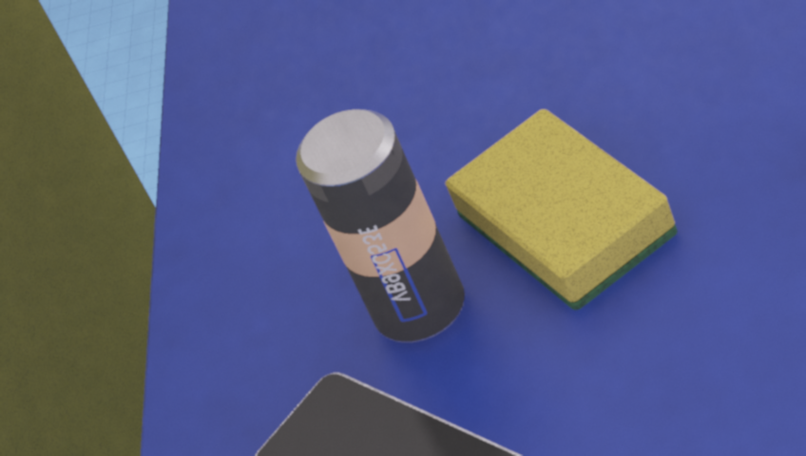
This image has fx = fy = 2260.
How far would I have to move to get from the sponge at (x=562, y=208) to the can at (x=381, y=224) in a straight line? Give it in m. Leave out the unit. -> 0.11
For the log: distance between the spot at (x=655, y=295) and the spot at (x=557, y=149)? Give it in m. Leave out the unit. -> 0.11
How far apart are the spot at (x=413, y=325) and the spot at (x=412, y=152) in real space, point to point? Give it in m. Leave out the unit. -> 0.15
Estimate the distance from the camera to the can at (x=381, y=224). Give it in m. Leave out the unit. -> 1.16
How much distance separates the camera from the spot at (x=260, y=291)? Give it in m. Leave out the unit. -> 1.29
